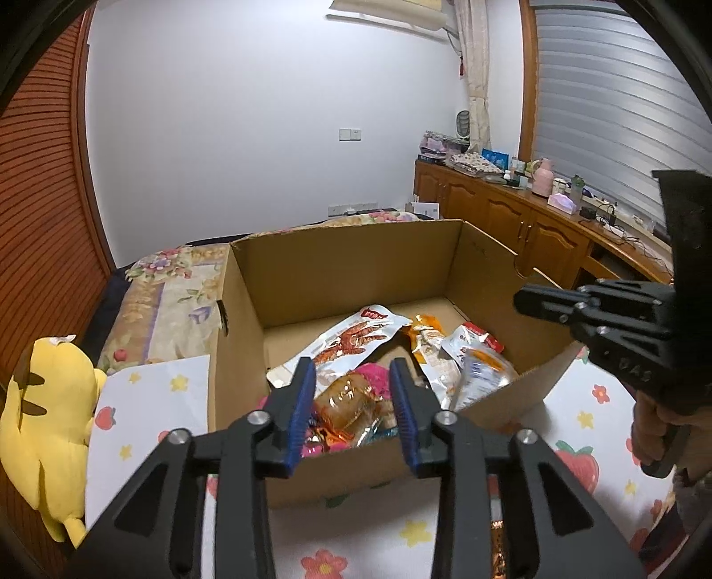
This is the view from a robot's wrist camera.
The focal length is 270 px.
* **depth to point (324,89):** 4.9 feet
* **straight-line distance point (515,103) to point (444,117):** 2.3 feet
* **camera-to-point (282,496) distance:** 0.4 feet
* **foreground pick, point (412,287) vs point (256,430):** Point (256,430)
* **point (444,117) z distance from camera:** 6.2 feet
